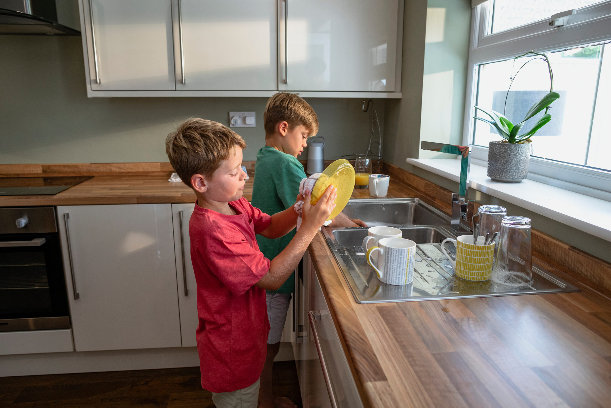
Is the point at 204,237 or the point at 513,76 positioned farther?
the point at 513,76

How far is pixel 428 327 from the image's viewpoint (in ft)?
2.43

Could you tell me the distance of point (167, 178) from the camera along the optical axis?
7.20 ft

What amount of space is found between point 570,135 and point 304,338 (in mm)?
1085

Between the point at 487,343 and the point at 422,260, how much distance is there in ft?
1.33

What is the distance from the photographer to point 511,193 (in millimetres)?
1234

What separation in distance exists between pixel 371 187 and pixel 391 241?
0.80 meters

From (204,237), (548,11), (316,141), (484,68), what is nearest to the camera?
(204,237)

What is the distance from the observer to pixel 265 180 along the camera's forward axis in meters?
1.45

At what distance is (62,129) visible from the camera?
7.39 feet

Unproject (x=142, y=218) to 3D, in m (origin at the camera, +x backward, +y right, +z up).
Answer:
(-1.83, -0.72, -0.07)

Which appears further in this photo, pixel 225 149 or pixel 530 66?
pixel 530 66

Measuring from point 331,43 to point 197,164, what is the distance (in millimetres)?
1297

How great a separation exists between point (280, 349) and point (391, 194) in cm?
95

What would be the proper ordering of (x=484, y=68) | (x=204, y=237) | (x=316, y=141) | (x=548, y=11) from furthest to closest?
(x=316, y=141) > (x=484, y=68) > (x=548, y=11) > (x=204, y=237)

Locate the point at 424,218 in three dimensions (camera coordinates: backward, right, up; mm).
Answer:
(-1622, 466, -55)

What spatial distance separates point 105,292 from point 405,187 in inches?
58.0

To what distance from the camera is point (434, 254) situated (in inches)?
44.4

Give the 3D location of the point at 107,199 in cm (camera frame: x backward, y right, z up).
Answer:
(-179, -85, 2)

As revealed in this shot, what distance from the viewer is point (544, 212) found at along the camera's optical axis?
1.07 metres

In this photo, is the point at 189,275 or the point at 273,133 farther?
the point at 189,275

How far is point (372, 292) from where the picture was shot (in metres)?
0.89

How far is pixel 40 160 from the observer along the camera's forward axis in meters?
2.27
